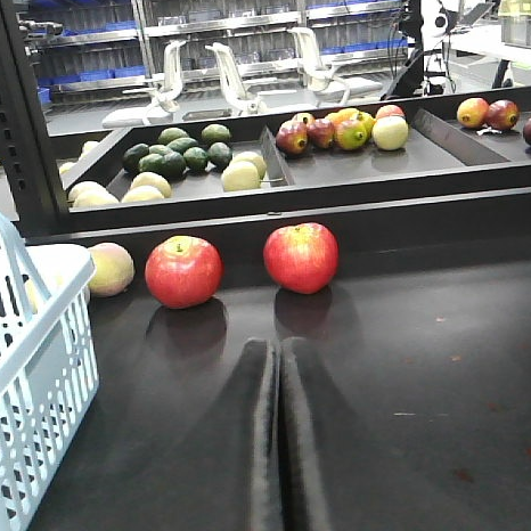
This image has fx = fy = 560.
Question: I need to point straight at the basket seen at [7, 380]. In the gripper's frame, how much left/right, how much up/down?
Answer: To center the basket seen at [7, 380] on the tool axis, the gripper moves 6.9 in to the left and 5.9 in down.

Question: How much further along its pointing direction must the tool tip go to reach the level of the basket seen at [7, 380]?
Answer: Approximately 8.6 in.

